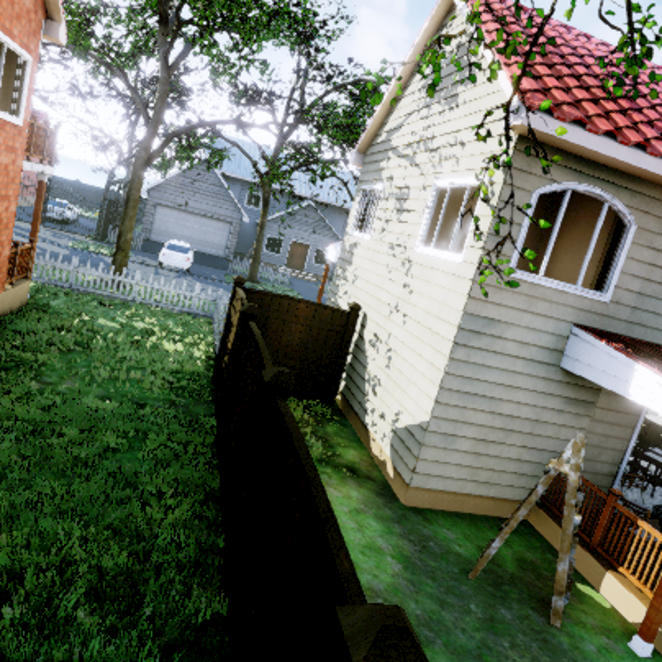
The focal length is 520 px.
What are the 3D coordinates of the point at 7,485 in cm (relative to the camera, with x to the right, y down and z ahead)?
(-389, 186, 632)

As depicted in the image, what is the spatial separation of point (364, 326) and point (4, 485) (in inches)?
308

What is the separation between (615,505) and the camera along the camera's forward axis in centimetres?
784

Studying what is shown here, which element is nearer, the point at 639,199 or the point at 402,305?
the point at 639,199

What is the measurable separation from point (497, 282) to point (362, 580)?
440 centimetres

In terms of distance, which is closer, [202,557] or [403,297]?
[202,557]

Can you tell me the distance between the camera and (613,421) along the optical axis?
367 inches

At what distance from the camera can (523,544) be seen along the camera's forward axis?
27.9ft

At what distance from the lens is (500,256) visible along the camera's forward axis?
8041 mm

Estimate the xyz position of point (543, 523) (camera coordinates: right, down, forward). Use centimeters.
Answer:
(366, 331, 902)

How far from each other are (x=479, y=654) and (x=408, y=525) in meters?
2.45

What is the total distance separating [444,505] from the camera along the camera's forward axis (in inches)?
352

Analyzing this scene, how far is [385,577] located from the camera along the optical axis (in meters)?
6.72

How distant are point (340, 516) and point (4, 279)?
9556 millimetres

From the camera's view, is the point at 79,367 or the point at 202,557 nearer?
the point at 202,557

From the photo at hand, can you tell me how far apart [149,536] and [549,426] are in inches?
260

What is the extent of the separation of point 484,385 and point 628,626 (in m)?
3.73

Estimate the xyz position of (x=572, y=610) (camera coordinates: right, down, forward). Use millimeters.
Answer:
(3266, 3766, 7081)

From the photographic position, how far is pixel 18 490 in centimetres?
636

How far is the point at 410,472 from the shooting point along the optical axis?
8.71 meters

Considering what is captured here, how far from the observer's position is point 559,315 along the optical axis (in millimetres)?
8525

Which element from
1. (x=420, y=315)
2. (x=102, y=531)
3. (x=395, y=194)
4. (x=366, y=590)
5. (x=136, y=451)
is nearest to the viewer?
(x=102, y=531)

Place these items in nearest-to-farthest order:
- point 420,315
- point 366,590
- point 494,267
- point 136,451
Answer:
point 366,590 < point 494,267 < point 136,451 < point 420,315
